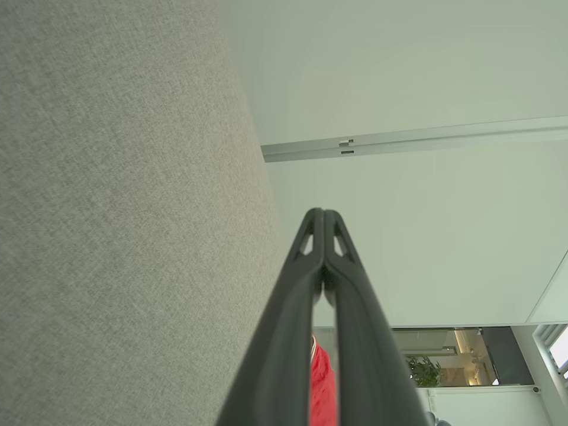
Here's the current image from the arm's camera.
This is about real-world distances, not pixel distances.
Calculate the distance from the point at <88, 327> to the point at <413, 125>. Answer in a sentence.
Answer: In the real scene, the point at <88, 327> and the point at <413, 125> are separated by 72cm, point to point.
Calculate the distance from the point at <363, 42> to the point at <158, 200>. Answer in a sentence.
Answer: In the real scene, the point at <363, 42> and the point at <158, 200> are separated by 56cm, point to point.
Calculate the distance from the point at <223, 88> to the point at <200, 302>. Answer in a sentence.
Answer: In the real scene, the point at <223, 88> and the point at <200, 302> are separated by 21cm, point to point.
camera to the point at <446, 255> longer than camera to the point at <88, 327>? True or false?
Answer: true
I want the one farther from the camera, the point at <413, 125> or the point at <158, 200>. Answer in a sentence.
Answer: Of the point at <413, 125> and the point at <158, 200>, the one sitting further away is the point at <413, 125>.
